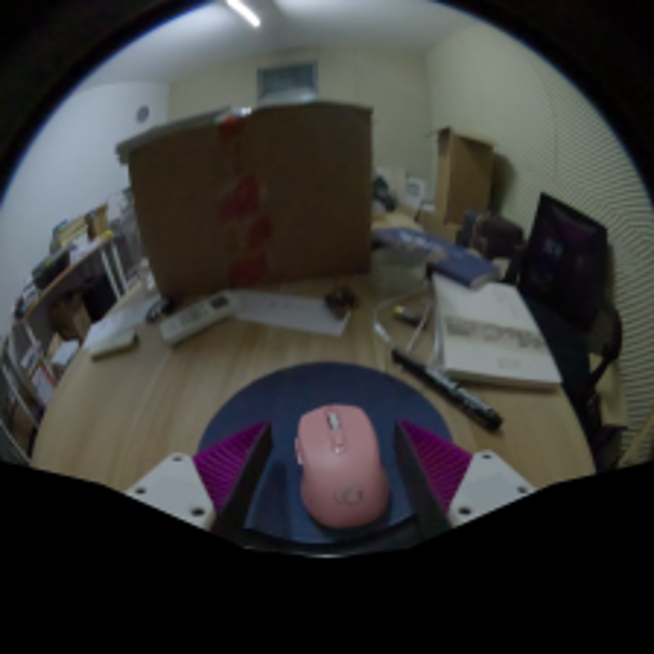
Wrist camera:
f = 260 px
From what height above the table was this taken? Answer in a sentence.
It's 20.9 centimetres up.

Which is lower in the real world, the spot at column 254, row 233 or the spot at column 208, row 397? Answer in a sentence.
It's the spot at column 208, row 397.

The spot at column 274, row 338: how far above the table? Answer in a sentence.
It's 0.0 centimetres up.

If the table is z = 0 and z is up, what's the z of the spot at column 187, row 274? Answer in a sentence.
It's 4.7 centimetres up.

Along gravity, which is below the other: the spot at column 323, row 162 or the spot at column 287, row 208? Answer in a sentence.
It's the spot at column 287, row 208.

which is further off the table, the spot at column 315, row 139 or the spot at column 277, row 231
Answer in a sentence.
It's the spot at column 315, row 139.

